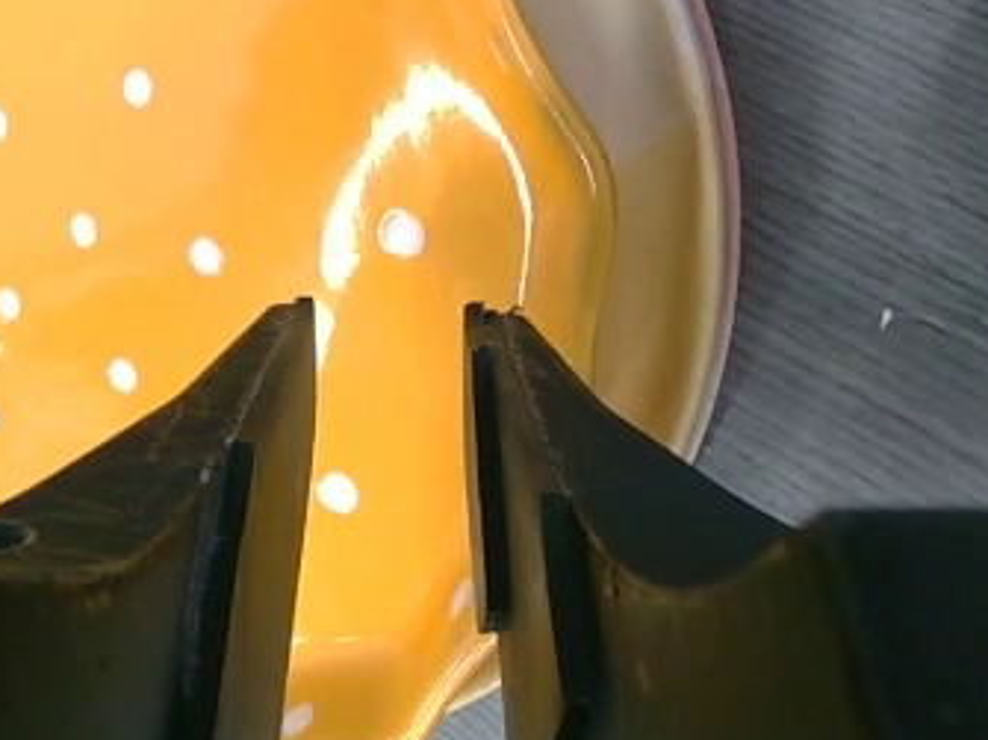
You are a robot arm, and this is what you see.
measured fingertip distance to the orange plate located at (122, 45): 8.8 centimetres.
